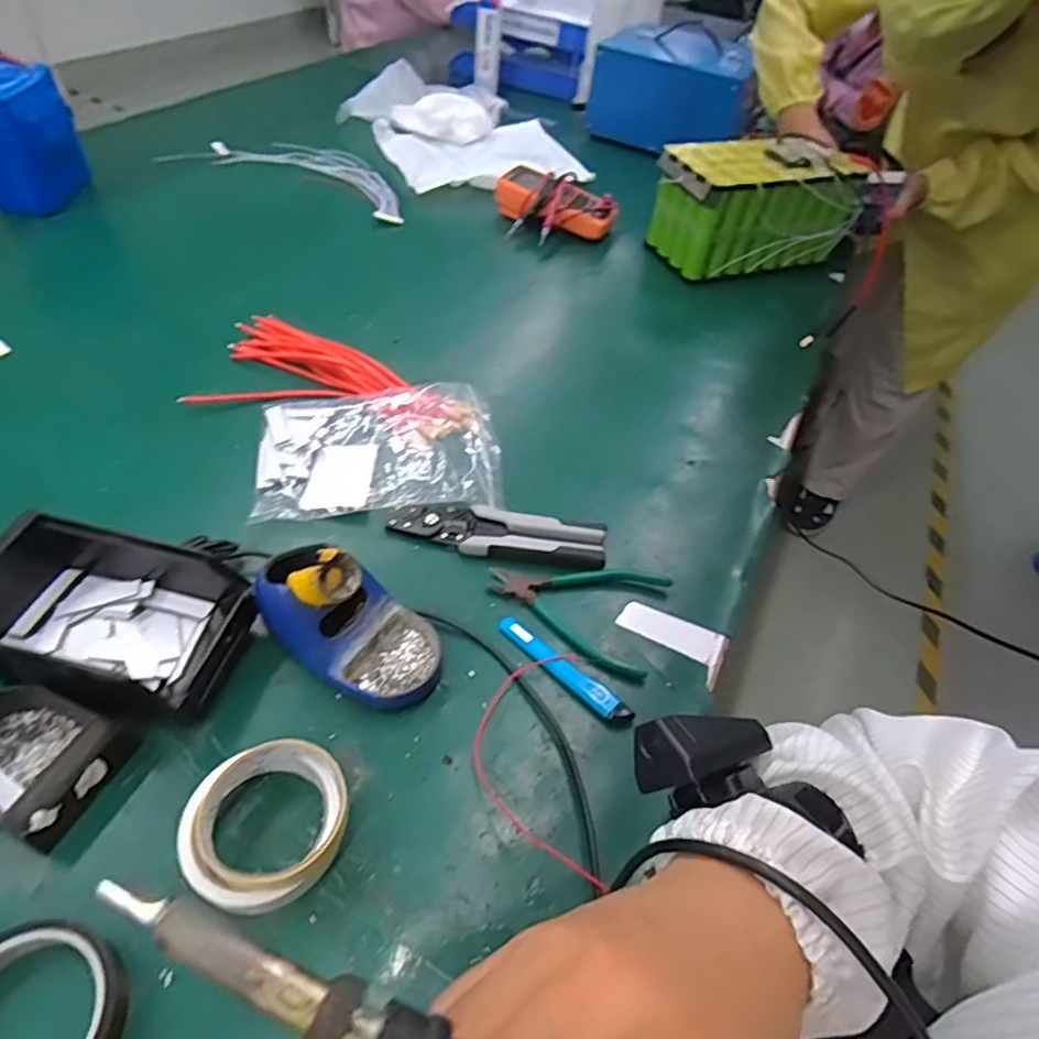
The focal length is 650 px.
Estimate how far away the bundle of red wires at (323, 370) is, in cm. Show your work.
Edges: (185, 396), (450, 433)
True size across the view ≈ 29.2 cm
Size in pixels = √((450 − 185)² + (433 − 396)²) = 268 px
Distance = focal length × true size / size in pixels = 650 × 29.2 / 268 = 70.8 cm
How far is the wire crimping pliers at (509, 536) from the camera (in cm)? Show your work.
Edges: (386, 521), (604, 545)
True size across the view ≈ 19.9 cm
Size in pixels = √((604 − 386)² + (545 − 521)²) = 219 px
Distance = focal length × true size / size in pixels = 650 × 19.9 / 219 = 59.1 cm
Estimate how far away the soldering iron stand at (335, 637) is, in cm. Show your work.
Edges: (268, 559), (427, 698)
True size across the view ≈ 15.5 cm
Size in pixels = √((427 − 268)² + (698 − 559)²) = 211 px
Distance = focal length × true size / size in pixels = 650 × 15.5 / 211 = 47.7 cm
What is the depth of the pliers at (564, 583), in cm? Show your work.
Edges: (493, 572), (646, 676)
True size across the view ≈ 15.6 cm
Size in pixels = √((646 − 493)² + (676 − 572)²) = 185 px
Distance = focal length × true size / size in pixels = 650 × 15.6 / 185 = 54.8 cm
